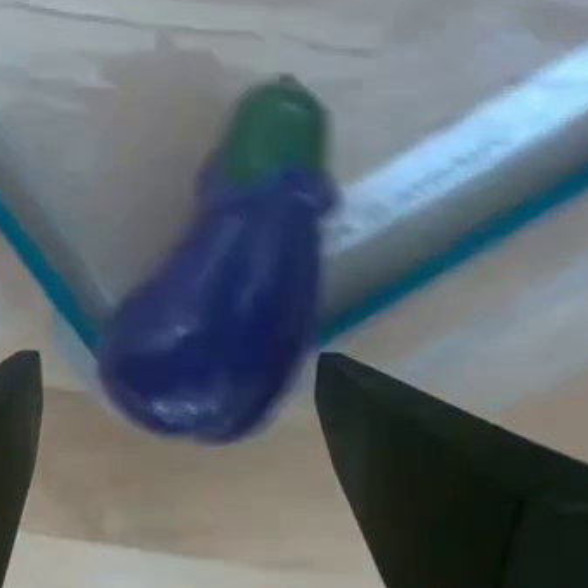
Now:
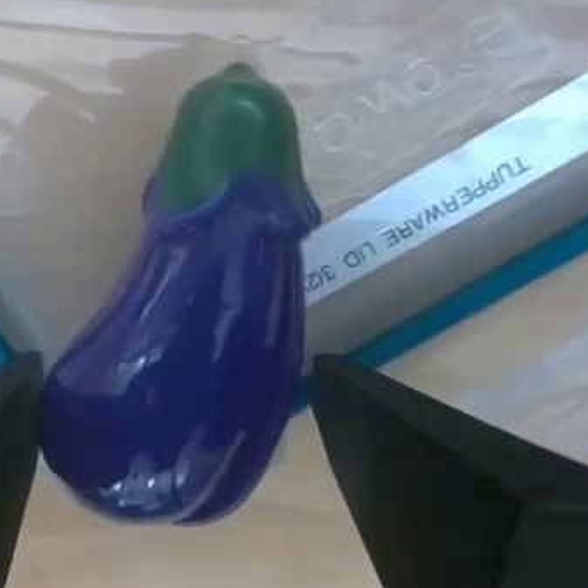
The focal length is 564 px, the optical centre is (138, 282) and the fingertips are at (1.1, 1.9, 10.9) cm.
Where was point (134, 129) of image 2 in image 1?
[183, 107]
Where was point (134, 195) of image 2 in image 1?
[183, 162]
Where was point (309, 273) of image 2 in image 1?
[333, 230]
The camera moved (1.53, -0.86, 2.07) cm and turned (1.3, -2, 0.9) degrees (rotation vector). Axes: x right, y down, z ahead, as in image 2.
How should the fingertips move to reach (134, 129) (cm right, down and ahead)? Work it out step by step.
In image 1: (183, 107)
Lens distortion: small
Corrected for the turn = (183, 107) rotated by (-1.3, 2, -0.9) degrees = (200, 120)
Parallax in x = 200 − 134 = 66 px
Pixels from centre = 200 − 138 = 62 px
Depth = (focal length × move right − pixels from centre × move ahead) / parallax = (564 × 1.53 − 62 × 2.07) / 66 = (862.92 − 128.34) / 66 = 734.58 / 66 = 11.1 cm
Right of the camera = (x − centre x) × depth / focal length = (134 − 138) × 11.1 / 564 = -0.1 cm
Down from the camera = (y − centre y) × depth / focal length = (129 − 282) × 11.1 / 564 = -3.0 cm
From the fingertips = (right, down, depth) − fingertips = (-0.1, -3.0, 11.1) − (1.1, 1.9, 10.9) = (-1.2, -4.9, 0.2) cm
Between the fingers? no
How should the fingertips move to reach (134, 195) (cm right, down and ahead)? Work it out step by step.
In image 1: (183, 162)
Lens distortion: small
Corrected for the turn = (183, 162) rotated by (-1.3, 2, -0.9) degrees = (201, 174)
Parallax in x = 201 − 134 = 67 px
Pixels from centre = 201 − 138 = 63 px
Depth = (focal length × move right − pixels from centre × move ahead) / parallax = (564 × 1.53 − 63 × 2.07) / 67 = (862.92 − 130.41) / 67 = 732.51 / 67 = 10.9 cm
Right of the camera = (x − centre x) × depth / focal length = (134 − 138) × 10.9 / 564 = -0.1 cm
Down from the camera = (y − centre y) × depth / focal length = (195 − 282) × 10.9 / 564 = -1.7 cm
From the fingertips = (right, down, depth) − fingertips = (-0.1, -1.7, 10.9) − (1.1, 1.9, 10.9) = (-1.2, -3.6, 0.0) cm
Between the fingers? no
